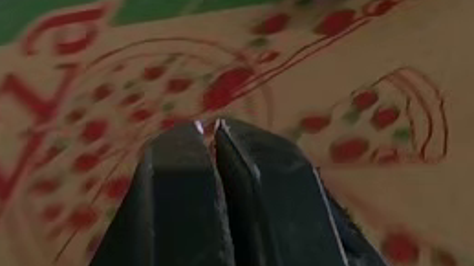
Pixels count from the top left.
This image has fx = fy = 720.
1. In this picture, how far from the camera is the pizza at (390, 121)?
6.2 inches.
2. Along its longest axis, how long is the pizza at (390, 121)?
1.3 inches.
